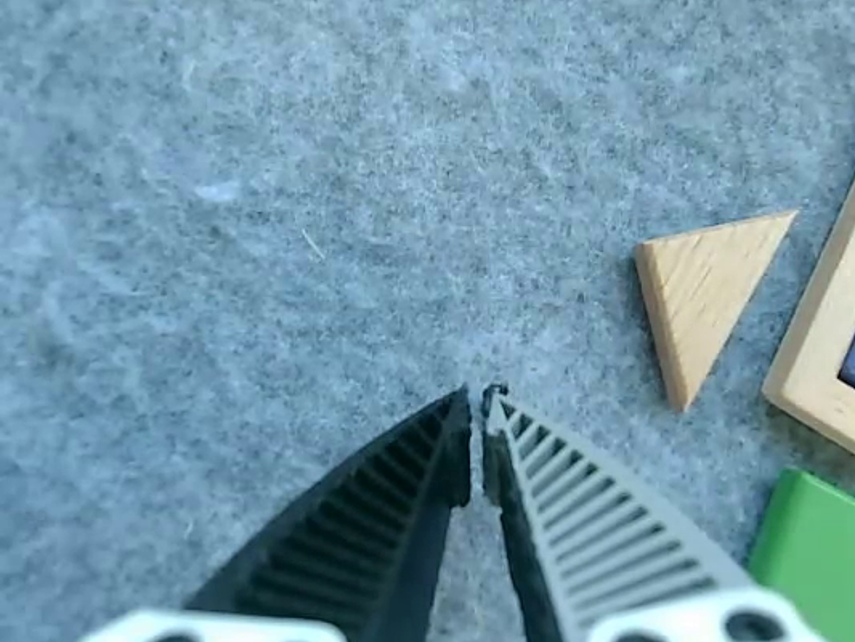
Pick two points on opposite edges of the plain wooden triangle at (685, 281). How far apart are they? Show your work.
Real span ≈ 2.4 cm
Opposite edges: (635, 254), (741, 312)
Apparent span = √((741 − 635)² + (312 − 254)²) = 121 px
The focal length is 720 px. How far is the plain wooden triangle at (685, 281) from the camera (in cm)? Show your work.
Distance from the camera = focal length × real span / apparent span = 720 × 2.4 / 121 = 14.3 cm
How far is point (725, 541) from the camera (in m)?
0.146
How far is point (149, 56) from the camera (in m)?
0.135
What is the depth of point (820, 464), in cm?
15.2
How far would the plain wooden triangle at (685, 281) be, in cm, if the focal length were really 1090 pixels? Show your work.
Distance from the camera = focal length × real span / apparent span = 1090 × 2.4 / 121 = 21.6 cm
